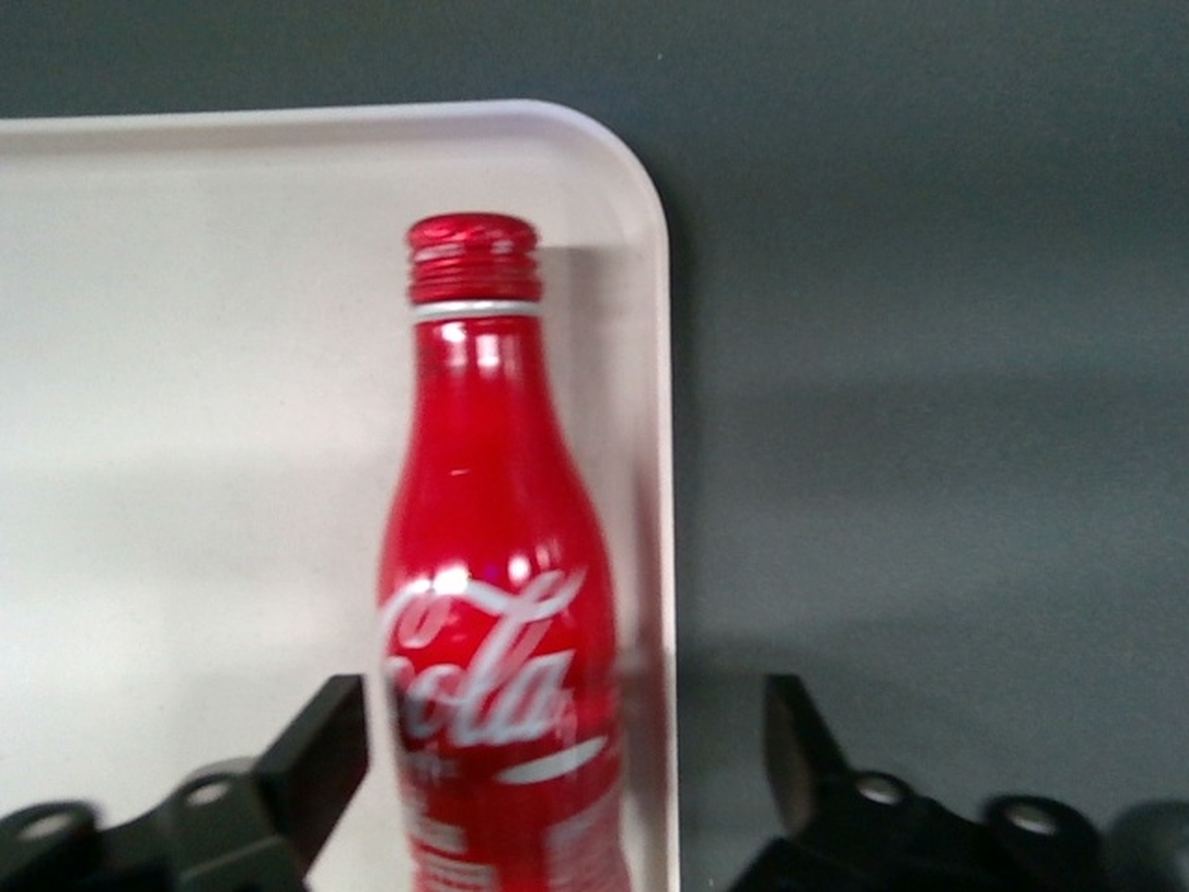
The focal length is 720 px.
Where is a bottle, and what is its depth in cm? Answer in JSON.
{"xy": [487, 560], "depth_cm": 13.8}
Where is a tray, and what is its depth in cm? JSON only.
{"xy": [188, 374], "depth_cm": 18.6}
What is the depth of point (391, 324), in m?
0.184
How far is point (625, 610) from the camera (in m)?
0.189
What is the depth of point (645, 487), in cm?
18.6
